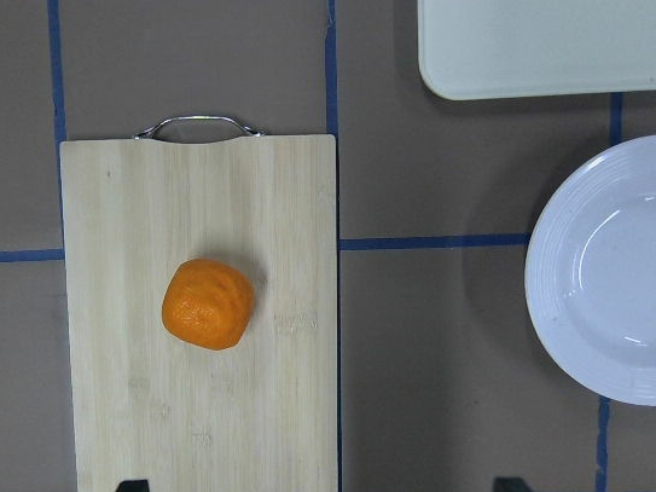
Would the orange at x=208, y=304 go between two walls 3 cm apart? No.
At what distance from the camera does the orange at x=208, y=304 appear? 43.0 cm.
